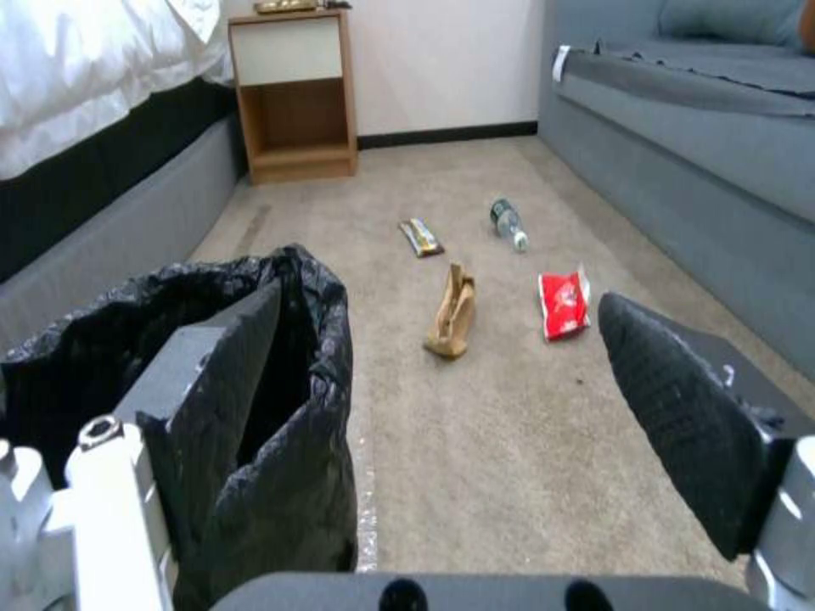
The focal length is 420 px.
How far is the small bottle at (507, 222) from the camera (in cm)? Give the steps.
Real size ≈ 14.3 cm
Edges: (496, 200), (522, 251)
Size in pixels = √((522 − 496)² + (251 − 200)²) = 57 px
Depth = focal length × real size / size in pixels = 420 × 14.3 / 57 = 105.4 cm
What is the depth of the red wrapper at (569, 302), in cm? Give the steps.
Real size ≈ 8.9 cm
Edges: (542, 306), (588, 300)
Size in pixels = √((588 − 542)² + (306 − 300)²) = 46 px
Depth = focal length × real size / size in pixels = 420 × 8.9 / 46 = 81.3 cm
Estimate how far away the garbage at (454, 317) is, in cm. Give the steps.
Real size ≈ 15.7 cm
Edges: (442, 355), (469, 275)
Size in pixels = √((469 − 442)² + (355 − 275)²) = 84 px
Depth = focal length × real size / size in pixels = 420 × 15.7 / 84 = 78.5 cm
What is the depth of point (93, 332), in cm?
34.6
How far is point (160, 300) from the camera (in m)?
0.381
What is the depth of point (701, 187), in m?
0.844
